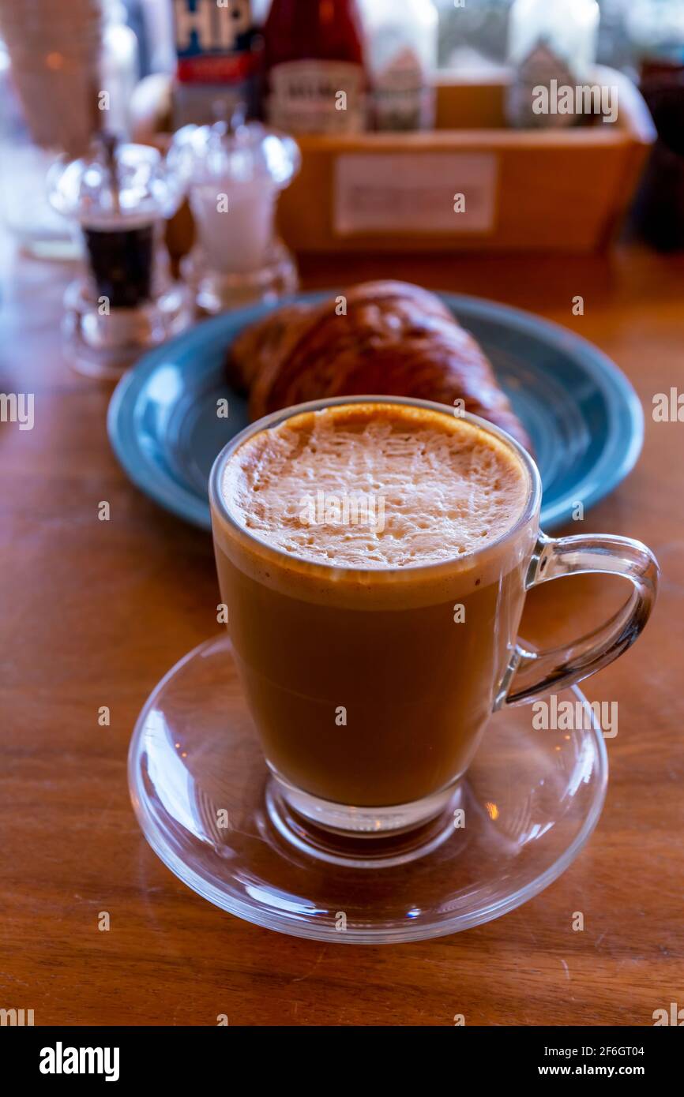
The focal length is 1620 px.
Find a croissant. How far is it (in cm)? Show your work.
Position in the image: (369, 356)
Edge pixels: (233, 345), (490, 365)
Span in the image = sqrt((490 - 233)^2 + (365 - 345)^2) = 258 px
Actual span: about 9.9 cm
Distance from the camera = focal length * actual span / span in the image = 1620 * 9.9 / 258 = 62.2 cm
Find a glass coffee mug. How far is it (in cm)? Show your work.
Position in the image: (401, 649)
Edge pixels: (253, 712), (644, 548)
Span in the image = sqrt((644 - 253)^2 + (712 - 548)^2) = 424 px
Actual span: about 11.9 cm
Distance from the camera = focal length * actual span / span in the image = 1620 * 11.9 / 424 = 45.5 cm
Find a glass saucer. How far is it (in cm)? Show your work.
Position in the image: (329, 875)
Edge pixels: (132, 796), (583, 843)
Span in the image = sqrt((583 - 132)^2 + (843 - 796)^2) = 453 px
Actual span: about 13.2 cm
Distance from the camera = focal length * actual span / span in the image = 1620 * 13.2 / 453 = 47.2 cm
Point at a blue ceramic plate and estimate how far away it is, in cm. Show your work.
Position in the image: (520, 360)
Edge pixels: (107, 417), (639, 404)
Span in the image = sqrt((639 - 107)^2 + (417 - 404)^2) = 532 px
Actual span: about 21.0 cm
Distance from the camera = focal length * actual span / span in the image = 1620 * 21.0 / 532 = 63.9 cm
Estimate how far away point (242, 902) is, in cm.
44.9
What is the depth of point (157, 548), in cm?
58.5
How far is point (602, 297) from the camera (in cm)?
74.9
